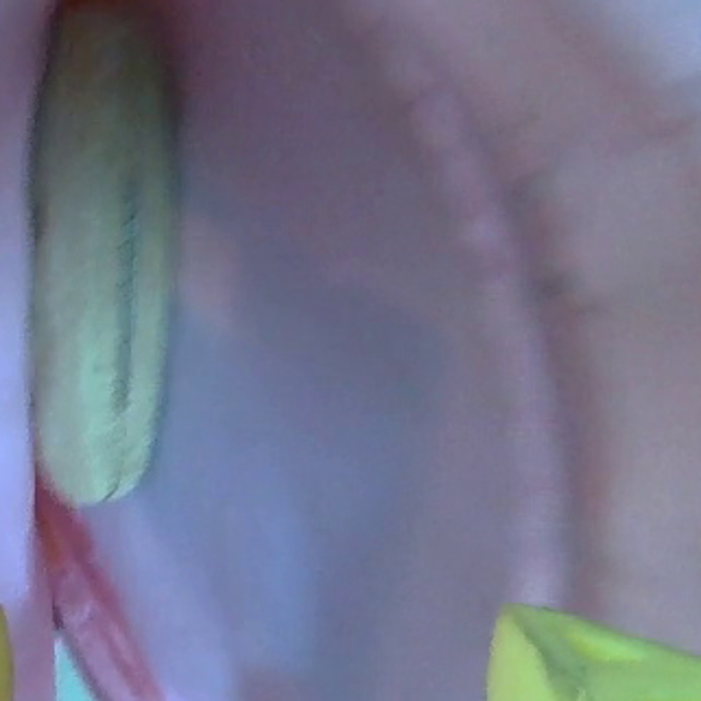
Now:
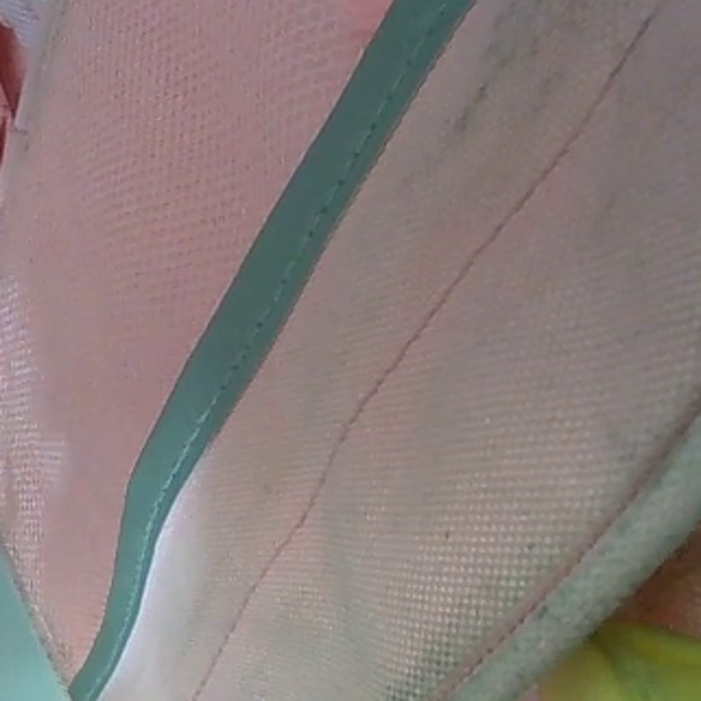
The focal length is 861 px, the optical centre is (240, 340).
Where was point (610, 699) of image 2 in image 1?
on the gripper
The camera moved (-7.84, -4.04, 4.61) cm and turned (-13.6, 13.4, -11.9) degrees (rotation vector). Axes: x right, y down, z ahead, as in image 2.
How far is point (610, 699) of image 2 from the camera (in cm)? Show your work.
In image 1: it moves with the camera, so can't triangulate
Estimated depth ≈ 7.8 cm
